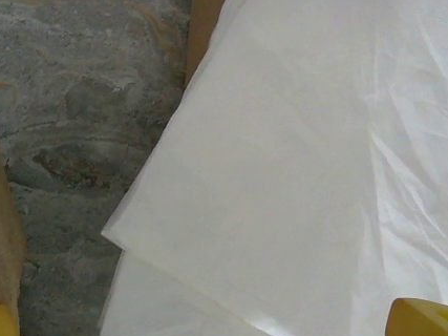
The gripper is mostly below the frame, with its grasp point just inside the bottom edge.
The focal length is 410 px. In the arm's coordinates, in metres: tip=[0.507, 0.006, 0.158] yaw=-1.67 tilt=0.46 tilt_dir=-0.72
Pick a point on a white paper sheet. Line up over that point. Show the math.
White paper sheet: pixel (338, 171)
Spot straight below the gripper: (152, 249)
Offset right in the picture ≈ 0.102 m
Offset up in the picture ≈ 0.023 m
Picture right, in the arm's axes = (cos(yaw), sin(yaw)) = (cos(-1.67), sin(-1.67)) = (-0.099, -0.995)
Picture up, in the arm's axes = (-sin(yaw), cos(yaw)) = (0.995, -0.099)
Move = offset right × picture right + offset up × picture up = 0.102 × (-0.099, -0.995) + 0.023 × (0.995, -0.099) = (0.013, -0.104) m
New position = tip + move = (0.507, 0.006) + (0.013, -0.104) = (0.520, -0.098) m
Distance to move = √(0.013² + (-0.104)²) = 0.105 m
Already lined up (within 0.02 m)? 0.105 ≥ 0.02, so no
